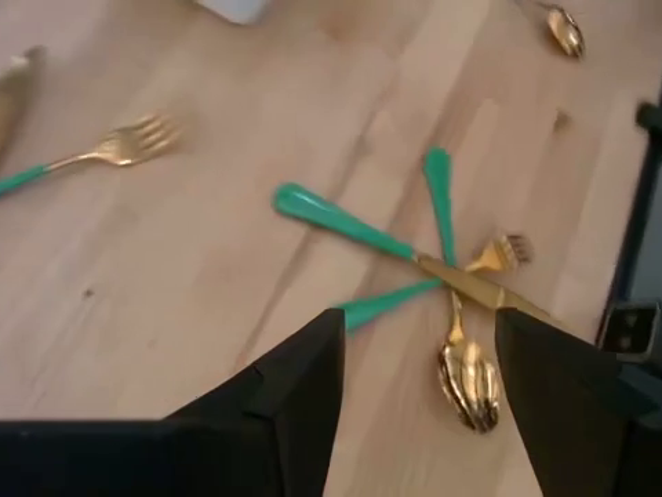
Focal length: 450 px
From the camera's view, to sweep the green handle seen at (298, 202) away from the gripper, do you sweep to the left?
yes

Should someone who says the green handle appears left of the gripper in the wrist camera view be corrected?
no

